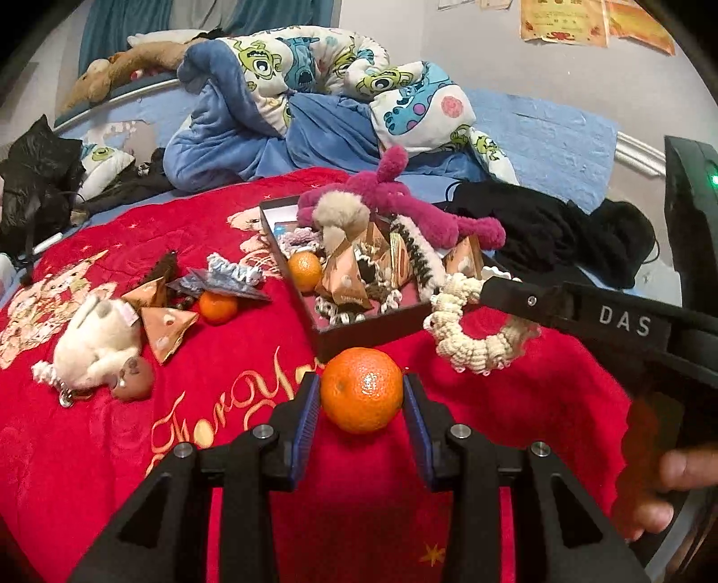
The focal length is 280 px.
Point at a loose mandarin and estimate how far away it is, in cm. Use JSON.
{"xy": [218, 307], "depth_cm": 22.9}
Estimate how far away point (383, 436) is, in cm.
16.3
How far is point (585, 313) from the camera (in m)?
0.071
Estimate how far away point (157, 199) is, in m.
0.653
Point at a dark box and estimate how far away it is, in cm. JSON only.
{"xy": [359, 337], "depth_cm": 21.2}
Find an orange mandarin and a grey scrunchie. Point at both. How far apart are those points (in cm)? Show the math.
Orange mandarin: at (361, 389), depth ≈ 10.7 cm
Grey scrunchie: at (234, 274), depth ≈ 25.3 cm
Gap across the image ≈ 14.3 cm
Depth gap = 25.3 - 10.7 = 14.6 cm
Distance = sqrt(gap across the image^2 + depth gap^2) = sqrt(14.3^2 + 14.6^2) = 20.4 cm
